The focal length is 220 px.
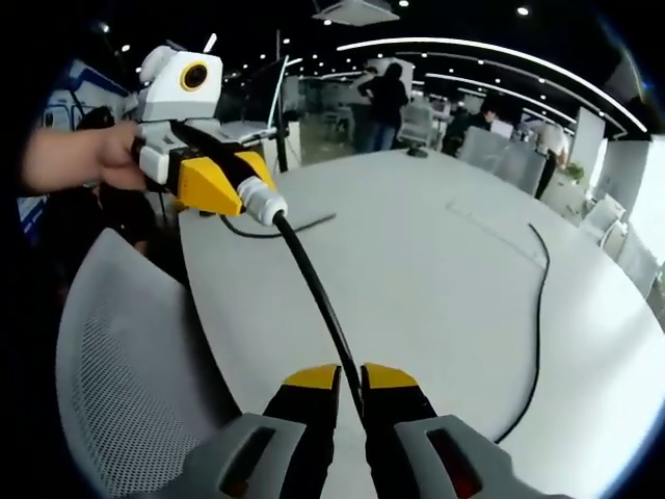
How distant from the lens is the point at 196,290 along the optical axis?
0.29 meters

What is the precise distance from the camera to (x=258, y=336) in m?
0.24

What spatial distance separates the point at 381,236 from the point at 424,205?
0.19 metres

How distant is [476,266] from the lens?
1.135ft

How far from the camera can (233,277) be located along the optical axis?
31.6cm

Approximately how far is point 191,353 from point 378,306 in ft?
0.87

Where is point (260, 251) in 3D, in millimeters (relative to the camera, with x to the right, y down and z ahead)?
(-142, -12, 364)

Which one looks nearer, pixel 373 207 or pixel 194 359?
pixel 194 359

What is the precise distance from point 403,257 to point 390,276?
5.3cm

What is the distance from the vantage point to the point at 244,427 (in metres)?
0.05

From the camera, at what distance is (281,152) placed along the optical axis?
746mm

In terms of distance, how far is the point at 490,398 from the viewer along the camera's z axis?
0.571ft

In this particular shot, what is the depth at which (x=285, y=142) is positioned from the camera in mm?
727

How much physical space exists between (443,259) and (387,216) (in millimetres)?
158

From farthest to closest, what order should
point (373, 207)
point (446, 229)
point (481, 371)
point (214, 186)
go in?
point (373, 207) > point (446, 229) > point (481, 371) > point (214, 186)

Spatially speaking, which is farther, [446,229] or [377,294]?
[446,229]

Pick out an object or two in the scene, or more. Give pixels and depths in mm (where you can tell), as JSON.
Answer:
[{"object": "cable", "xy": [319, 296]}, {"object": "gland", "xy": [264, 204], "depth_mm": 104}]

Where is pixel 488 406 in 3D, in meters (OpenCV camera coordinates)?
(0.169, 0.171, 0.167)
